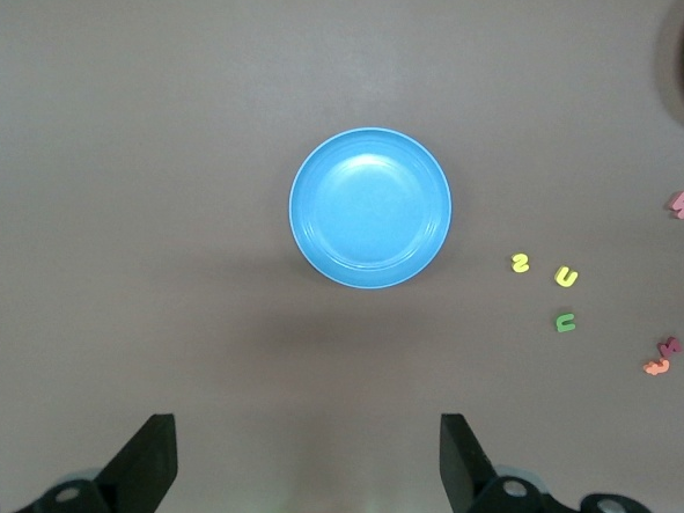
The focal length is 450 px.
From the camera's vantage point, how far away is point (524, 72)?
0.538 m

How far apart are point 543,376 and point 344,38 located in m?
0.516

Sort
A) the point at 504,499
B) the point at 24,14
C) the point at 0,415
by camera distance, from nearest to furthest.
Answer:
1. the point at 504,499
2. the point at 24,14
3. the point at 0,415

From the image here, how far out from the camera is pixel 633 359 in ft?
2.027

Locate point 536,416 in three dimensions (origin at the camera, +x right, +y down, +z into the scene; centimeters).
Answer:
(27.5, 22.6, 63.6)

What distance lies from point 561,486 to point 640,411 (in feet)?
0.517

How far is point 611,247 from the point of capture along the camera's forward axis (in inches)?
22.98

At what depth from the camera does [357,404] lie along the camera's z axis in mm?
631

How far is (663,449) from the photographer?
64.8 cm

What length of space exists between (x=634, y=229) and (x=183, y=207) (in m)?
0.583

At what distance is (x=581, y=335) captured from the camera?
0.609 meters

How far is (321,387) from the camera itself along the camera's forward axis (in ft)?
2.053

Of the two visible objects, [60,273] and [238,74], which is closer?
[238,74]

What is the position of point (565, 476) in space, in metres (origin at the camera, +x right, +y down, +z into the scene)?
(0.327, 0.323, 0.657)

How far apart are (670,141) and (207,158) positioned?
0.578 m

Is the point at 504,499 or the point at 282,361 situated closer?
the point at 504,499

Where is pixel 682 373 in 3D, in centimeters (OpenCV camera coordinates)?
(47.2, 16.2, 62.3)

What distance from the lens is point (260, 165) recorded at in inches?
22.08

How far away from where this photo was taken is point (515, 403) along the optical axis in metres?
0.631

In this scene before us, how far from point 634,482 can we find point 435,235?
48.7 cm

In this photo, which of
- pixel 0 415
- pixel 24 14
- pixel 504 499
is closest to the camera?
pixel 504 499

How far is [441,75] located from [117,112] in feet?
1.311

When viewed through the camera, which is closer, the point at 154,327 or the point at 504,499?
the point at 504,499
